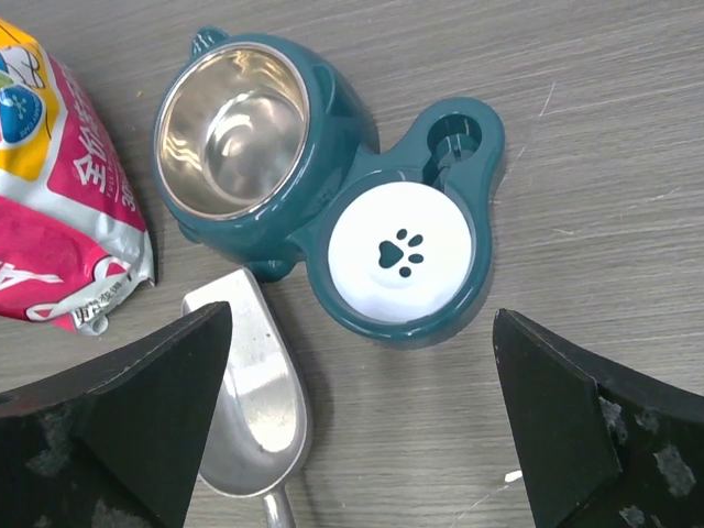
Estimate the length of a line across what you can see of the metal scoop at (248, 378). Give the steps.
True span ≈ 13.9 cm
Opposite edges: (237, 271), (260, 495)
Span in pixels = √((260 − 237)² + (495 − 271)²) = 225 px
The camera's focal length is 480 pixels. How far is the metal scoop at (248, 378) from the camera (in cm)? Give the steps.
Depth = focal length × true span / span in pixels = 480 × 13.9 / 225 = 29.7 cm
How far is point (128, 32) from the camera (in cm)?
45.5
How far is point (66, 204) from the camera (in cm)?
30.7
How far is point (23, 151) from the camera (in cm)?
28.7
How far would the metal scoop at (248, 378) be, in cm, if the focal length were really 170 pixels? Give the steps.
Depth = focal length × true span / span in pixels = 170 × 13.9 / 225 = 10.5 cm
